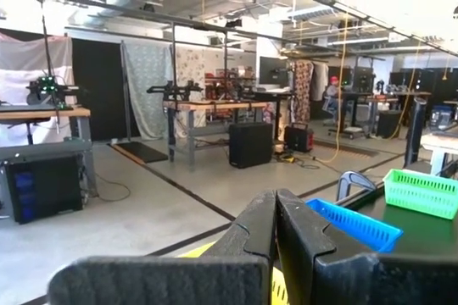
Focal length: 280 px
### the 3d offset from hand to the blue basket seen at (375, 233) in hand frame
Roughly is fine.
It needs 18 cm to the right, 20 cm down and 26 cm forward.

